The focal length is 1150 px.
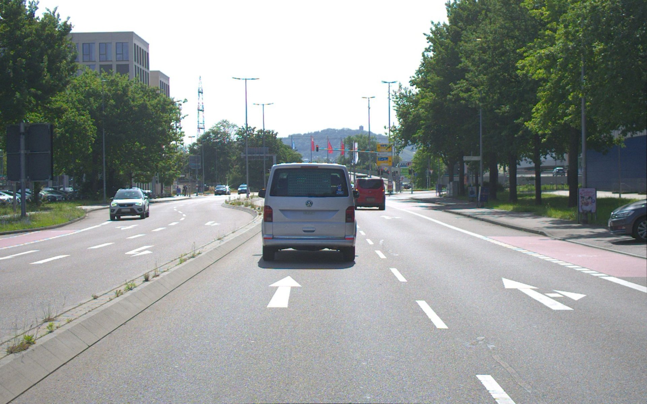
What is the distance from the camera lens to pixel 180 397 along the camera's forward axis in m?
8.35

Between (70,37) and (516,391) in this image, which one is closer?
(516,391)

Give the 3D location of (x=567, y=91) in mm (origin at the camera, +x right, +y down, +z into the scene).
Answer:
(10039, -4308, 47152)

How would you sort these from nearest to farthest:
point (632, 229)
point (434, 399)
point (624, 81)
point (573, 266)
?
point (434, 399) < point (573, 266) < point (632, 229) < point (624, 81)

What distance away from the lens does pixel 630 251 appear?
2761 cm

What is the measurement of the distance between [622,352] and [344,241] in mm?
11167

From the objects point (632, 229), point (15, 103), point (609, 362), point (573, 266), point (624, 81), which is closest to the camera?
point (609, 362)

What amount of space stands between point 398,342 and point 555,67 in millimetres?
29968

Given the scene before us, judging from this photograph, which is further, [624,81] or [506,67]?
[506,67]

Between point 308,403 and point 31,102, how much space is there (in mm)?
48427

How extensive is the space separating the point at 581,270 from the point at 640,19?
1675cm

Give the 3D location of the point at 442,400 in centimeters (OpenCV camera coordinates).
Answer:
(87, 145, 831)

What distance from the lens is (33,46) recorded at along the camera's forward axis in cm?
5711

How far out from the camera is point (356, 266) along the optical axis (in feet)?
72.5

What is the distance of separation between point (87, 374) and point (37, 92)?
47883 mm

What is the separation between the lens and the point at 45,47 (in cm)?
5713

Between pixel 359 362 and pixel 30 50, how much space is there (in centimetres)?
4941

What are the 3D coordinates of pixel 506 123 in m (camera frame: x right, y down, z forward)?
(11.53, -4.59, 71.87)

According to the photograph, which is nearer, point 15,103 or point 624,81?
point 624,81

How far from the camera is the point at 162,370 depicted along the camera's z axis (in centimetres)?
953

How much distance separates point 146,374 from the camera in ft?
30.4

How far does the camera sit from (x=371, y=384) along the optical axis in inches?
354

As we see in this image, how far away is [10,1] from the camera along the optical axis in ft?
186
